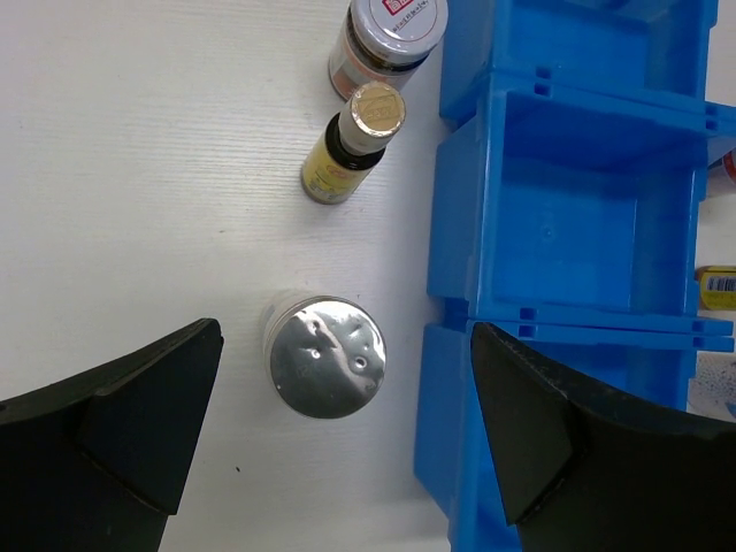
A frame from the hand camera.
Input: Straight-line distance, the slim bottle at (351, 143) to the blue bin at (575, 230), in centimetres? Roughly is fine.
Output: Roughly 27 centimetres.
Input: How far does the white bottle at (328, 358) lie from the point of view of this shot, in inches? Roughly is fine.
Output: Roughly 8 inches.
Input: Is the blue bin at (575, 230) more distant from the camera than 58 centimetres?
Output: No.
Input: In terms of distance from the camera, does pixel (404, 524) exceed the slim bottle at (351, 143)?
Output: Yes.
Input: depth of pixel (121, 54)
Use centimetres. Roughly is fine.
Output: Roughly 33 centimetres.
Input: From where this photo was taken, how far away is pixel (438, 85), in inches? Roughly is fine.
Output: Roughly 15 inches.
